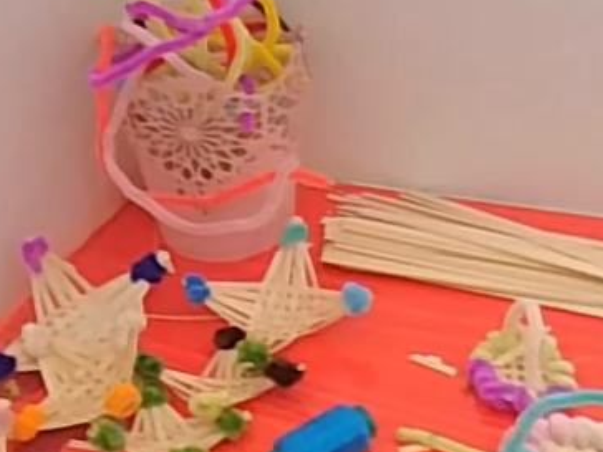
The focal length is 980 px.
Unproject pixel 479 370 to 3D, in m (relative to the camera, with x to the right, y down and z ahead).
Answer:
(0.093, 0.075, 0.532)

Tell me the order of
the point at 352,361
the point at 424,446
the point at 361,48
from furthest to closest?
1. the point at 361,48
2. the point at 352,361
3. the point at 424,446

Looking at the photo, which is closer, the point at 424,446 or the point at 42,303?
the point at 424,446

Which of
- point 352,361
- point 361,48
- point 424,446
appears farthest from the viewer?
point 361,48

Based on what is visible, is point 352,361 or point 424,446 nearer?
point 424,446

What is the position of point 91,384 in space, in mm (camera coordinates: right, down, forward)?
(-118, 89, 551)

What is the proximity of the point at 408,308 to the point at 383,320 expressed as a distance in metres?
0.017

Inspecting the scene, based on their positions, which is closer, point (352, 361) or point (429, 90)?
point (352, 361)

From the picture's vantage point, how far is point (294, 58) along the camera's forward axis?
1.923ft

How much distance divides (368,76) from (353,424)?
0.317m

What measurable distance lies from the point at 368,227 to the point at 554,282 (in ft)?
0.392

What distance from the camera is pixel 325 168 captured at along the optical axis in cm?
73.7

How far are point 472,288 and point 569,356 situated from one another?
0.230 ft

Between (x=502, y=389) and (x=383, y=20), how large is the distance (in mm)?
311

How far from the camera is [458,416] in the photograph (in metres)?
0.520

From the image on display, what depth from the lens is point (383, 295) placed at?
59.4cm

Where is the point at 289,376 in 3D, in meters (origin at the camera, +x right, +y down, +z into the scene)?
(-0.007, 0.080, 0.533)

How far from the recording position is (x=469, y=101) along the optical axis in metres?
0.731

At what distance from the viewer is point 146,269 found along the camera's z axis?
23.43 inches

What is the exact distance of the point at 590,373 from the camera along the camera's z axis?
1.758 feet

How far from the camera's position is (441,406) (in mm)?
527

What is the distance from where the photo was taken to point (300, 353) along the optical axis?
0.561 meters

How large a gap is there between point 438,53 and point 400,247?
17.9 centimetres
